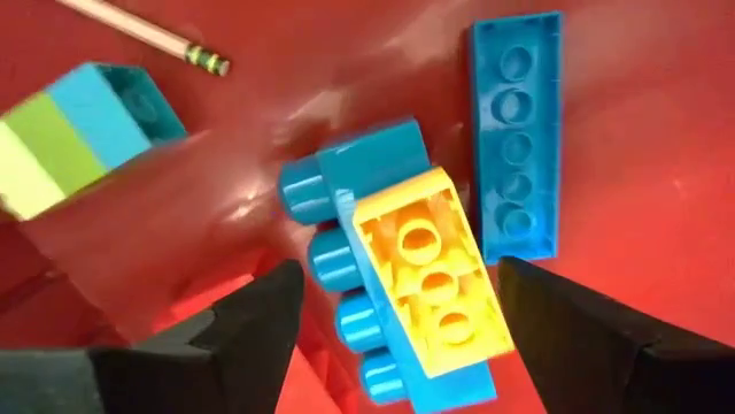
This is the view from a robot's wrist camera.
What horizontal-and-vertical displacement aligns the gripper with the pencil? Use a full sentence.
Before approaching the pencil, the arm must first move 3.7 in to the left and 2.9 in up.
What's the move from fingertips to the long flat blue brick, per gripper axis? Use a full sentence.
I can touch the long flat blue brick with my fingertips by moving 1.9 in to the right, 1.3 in up and 2.0 in forward.
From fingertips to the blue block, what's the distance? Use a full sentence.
The separation between the fingertips and the blue block measures 1.3 in.
